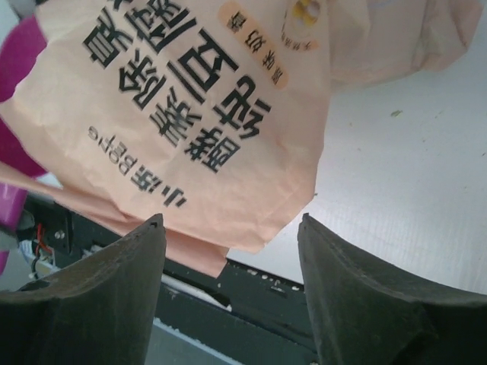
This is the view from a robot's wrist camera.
(1) How far does the hand need to go straight ahead to be even with the scoop located at (25, 43)? (in centimeters)
Solution: 13.0 centimetres
(2) What lateral offset do the fingertips have to make up to be aligned with the scoop located at (25, 43)? (in centimeters)
Solution: 14.0 centimetres left
